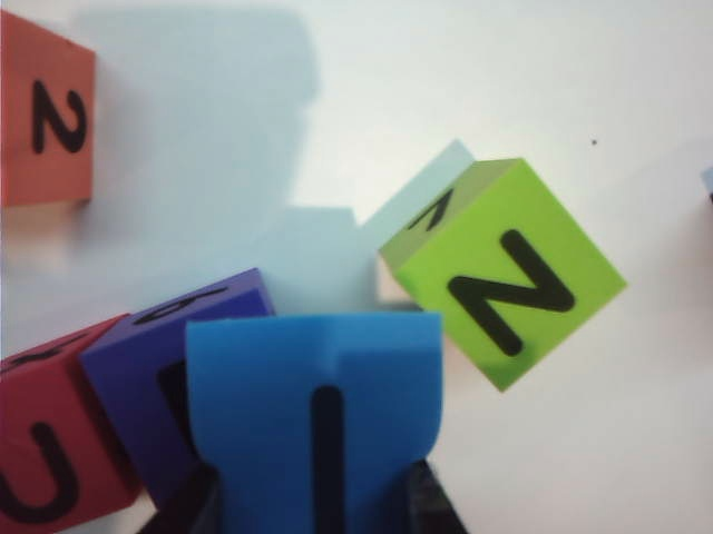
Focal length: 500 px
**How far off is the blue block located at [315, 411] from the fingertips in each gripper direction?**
Left: 0.1 cm, up: 0.8 cm and forward: 0.7 cm

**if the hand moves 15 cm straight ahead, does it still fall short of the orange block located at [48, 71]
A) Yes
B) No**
B

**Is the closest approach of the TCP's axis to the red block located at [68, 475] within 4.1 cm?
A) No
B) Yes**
A

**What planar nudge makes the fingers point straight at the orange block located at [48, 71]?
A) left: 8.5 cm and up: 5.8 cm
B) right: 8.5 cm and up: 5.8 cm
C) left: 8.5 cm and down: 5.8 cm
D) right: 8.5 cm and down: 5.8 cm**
A

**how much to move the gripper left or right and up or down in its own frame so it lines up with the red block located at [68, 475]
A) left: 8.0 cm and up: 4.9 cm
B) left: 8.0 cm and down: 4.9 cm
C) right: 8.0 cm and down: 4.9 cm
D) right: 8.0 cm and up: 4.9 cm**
B

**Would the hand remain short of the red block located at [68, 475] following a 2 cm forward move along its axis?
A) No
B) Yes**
B

